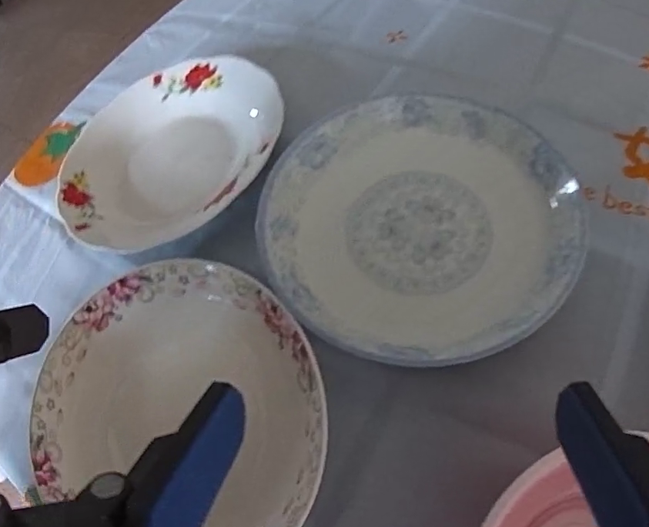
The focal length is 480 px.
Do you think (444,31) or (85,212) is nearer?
(85,212)

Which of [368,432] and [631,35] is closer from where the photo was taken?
[368,432]

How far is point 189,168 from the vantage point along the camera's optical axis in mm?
325

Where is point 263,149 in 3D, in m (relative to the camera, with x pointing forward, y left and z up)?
(0.287, 0.039, 0.070)

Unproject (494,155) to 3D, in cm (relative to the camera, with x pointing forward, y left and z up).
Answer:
(27.4, -10.4, 6.8)

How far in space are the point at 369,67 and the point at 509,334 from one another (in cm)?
24.6

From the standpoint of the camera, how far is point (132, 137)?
13.74 inches

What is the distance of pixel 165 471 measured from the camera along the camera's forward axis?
3.26 inches

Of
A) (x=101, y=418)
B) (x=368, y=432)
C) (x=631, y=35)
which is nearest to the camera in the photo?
(x=368, y=432)

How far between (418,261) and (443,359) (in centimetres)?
7.1

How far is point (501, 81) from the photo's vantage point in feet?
1.053

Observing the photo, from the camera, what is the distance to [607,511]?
7.3cm

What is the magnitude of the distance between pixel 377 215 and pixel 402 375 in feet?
0.312

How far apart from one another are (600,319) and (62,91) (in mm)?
2497

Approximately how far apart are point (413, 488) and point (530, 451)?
6.0 centimetres

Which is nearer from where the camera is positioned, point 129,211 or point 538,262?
point 538,262

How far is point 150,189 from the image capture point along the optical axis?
1.056ft

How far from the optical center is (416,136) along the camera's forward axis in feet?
0.957

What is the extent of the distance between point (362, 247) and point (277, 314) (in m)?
0.066

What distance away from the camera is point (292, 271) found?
0.818 ft

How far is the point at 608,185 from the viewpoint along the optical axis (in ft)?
0.856

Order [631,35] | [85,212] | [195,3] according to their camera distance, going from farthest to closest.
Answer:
[195,3], [631,35], [85,212]

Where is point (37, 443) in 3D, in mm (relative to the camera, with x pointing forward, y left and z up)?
(216, 166, -98)
